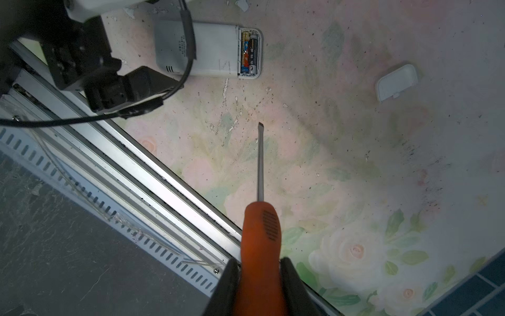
Ignore everything else; how wide is the loose white cover?
=> 3.2 cm
For the screwdriver and the loose white cover, whose distance to the camera is larger?
=> the loose white cover
